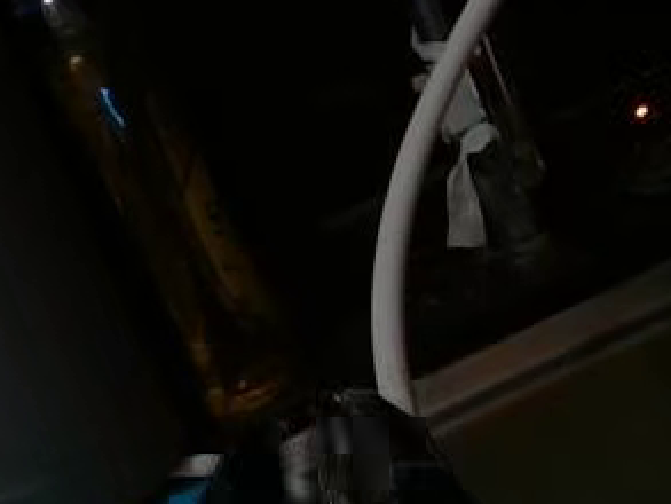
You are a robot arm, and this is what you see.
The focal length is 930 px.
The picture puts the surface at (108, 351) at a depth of 39.6 cm.
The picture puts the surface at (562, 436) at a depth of 40.8 cm.
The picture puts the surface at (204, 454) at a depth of 42.8 cm.
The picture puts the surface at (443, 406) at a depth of 41.6 cm.
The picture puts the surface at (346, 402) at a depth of 9.2 cm.
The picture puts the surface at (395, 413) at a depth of 9.2 cm.
